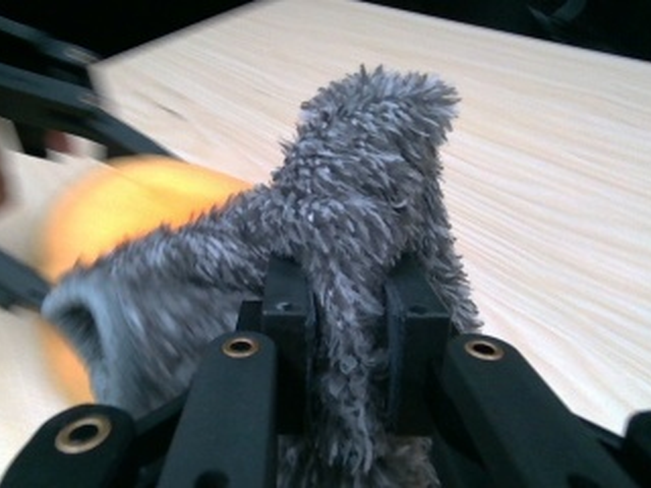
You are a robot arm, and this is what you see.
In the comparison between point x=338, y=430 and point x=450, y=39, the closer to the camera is point x=338, y=430.
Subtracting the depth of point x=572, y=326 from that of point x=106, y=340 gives -14 cm.
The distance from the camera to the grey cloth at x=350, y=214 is 9 cm.
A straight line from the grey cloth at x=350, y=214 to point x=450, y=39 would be 48 cm long.
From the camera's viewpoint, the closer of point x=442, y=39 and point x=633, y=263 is point x=633, y=263.
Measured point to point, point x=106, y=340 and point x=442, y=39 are 51 cm apart.
